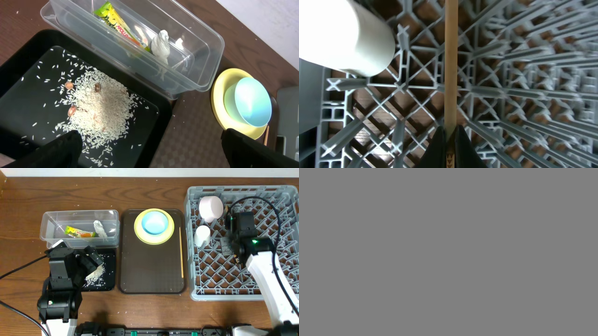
Would the tool's pointing direction hit within 1 cm of the tissue at 160,44? (Y/N) N.
Would the tool's pointing direction hit within 4.1 cm of the wrapper at 114,21? (Y/N) N.
